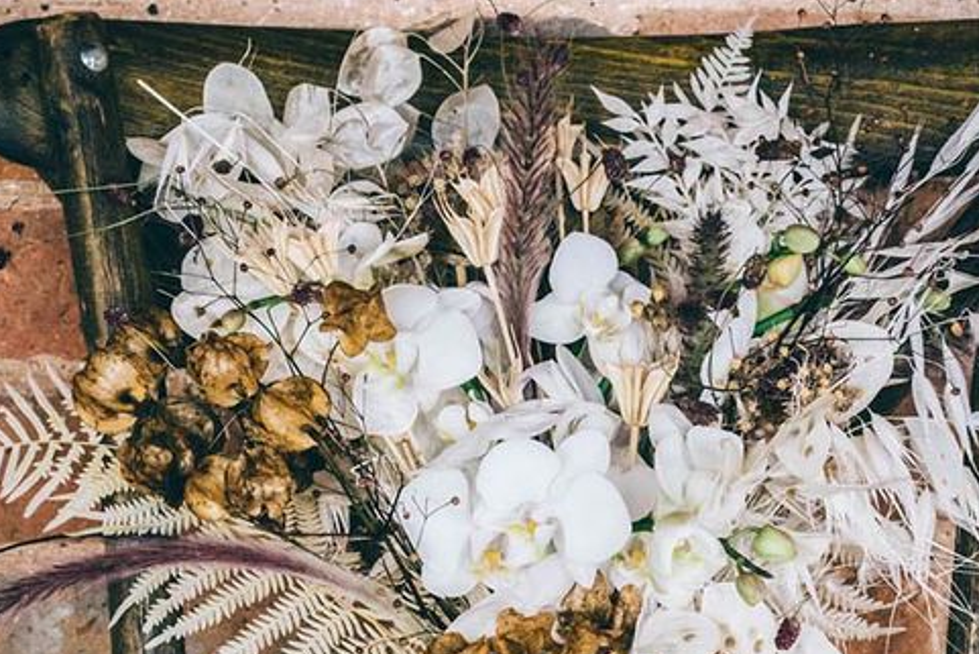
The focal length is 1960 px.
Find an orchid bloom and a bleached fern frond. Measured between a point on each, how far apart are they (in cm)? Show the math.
Orchid bloom: pixel (517, 520), depth ≈ 64.1 cm
Bleached fern frond: pixel (9, 447), depth ≈ 70.7 cm
Difference across the image ≈ 18.6 cm
Depth difference = 70.7 − 64.1 = 6.6 cm
Total distance = √(difference across the image² + depth difference²) = √(18.6² + 6.6²) = 19.7 cm
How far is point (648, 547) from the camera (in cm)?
65.8
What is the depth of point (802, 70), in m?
0.756
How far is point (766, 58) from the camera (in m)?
0.775
